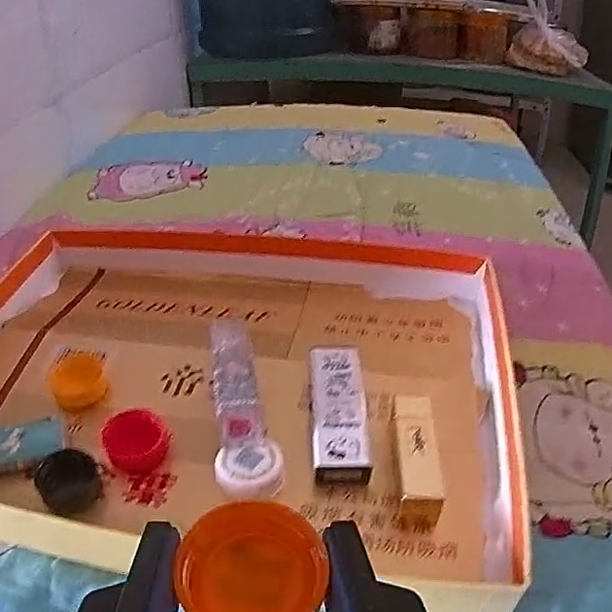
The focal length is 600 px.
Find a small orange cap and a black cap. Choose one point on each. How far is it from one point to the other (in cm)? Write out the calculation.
Small orange cap: at (79, 379), depth ≈ 30.4 cm
Black cap: at (67, 481), depth ≈ 25.9 cm
Difference in the image plane ≈ 4.7 cm
Depth difference = 30.4 - 25.9 = 4.5 cm
Straight-line distance = √(difference in the image plane² + depth difference²) = √(4.7² + 4.5²) = 6.5 cm
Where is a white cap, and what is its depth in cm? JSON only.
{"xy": [249, 466], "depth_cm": 25.6}
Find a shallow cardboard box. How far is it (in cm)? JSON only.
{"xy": [504, 406], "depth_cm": 26.4}
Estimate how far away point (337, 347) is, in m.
0.308
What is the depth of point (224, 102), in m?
1.141
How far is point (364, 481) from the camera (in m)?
0.259
